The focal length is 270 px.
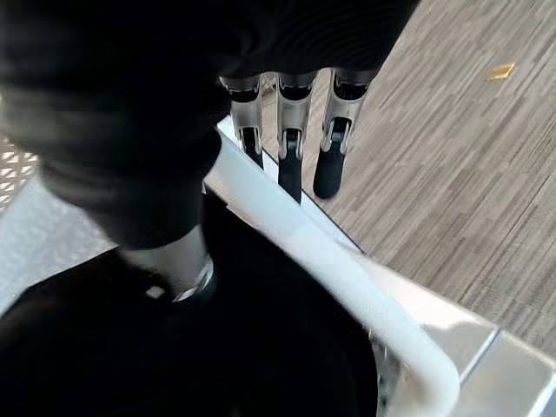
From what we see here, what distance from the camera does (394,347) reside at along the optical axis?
0.336 feet

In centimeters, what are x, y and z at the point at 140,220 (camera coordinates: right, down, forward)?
(-3.3, 0.0, 7.3)

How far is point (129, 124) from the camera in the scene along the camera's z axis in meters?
0.05

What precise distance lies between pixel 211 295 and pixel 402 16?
96 millimetres

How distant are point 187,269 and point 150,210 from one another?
0.093ft

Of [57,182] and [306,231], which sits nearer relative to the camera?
[57,182]

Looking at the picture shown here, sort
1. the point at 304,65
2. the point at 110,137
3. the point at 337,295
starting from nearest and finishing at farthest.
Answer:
the point at 110,137 < the point at 304,65 < the point at 337,295

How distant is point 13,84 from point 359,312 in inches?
4.38

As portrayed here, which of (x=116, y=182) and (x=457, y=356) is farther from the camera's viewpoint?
(x=457, y=356)

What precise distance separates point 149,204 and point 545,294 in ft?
3.48

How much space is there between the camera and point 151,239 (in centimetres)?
7.9

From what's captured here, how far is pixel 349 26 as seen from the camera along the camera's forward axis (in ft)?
0.21

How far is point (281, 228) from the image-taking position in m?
0.10

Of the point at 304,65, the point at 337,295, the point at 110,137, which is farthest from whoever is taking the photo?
the point at 337,295

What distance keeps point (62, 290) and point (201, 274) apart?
0.04 meters

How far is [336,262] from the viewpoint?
3.95 inches

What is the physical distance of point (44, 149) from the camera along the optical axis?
0.177 feet

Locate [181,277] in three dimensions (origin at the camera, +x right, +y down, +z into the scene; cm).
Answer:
(-2.8, 1.9, 9.2)

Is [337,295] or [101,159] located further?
[337,295]

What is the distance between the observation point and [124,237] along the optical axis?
77 mm

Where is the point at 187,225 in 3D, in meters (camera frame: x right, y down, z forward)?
(-0.023, 0.001, 0.081)

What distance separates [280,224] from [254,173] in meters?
0.02

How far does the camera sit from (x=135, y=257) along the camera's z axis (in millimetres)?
85
